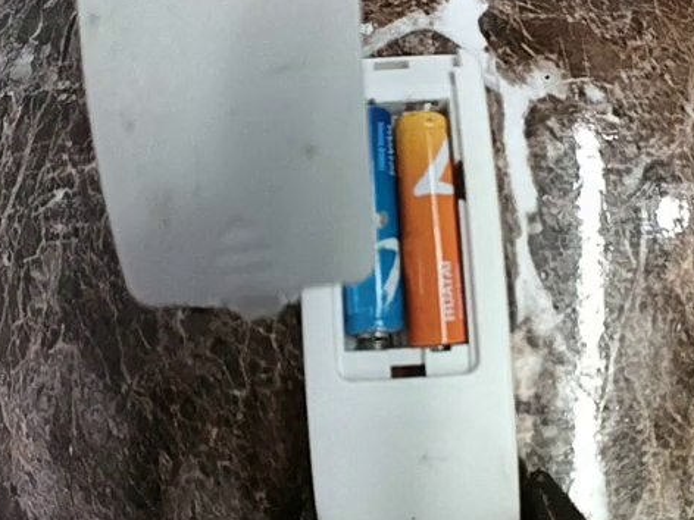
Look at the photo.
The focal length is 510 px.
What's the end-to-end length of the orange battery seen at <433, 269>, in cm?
Approx. 4.1 cm.
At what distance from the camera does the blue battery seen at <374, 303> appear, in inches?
Approx. 3.3 in.
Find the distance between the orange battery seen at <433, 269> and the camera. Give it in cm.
Approx. 8.5 cm.
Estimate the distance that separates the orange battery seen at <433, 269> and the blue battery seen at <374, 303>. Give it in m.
Approx. 0.011 m.
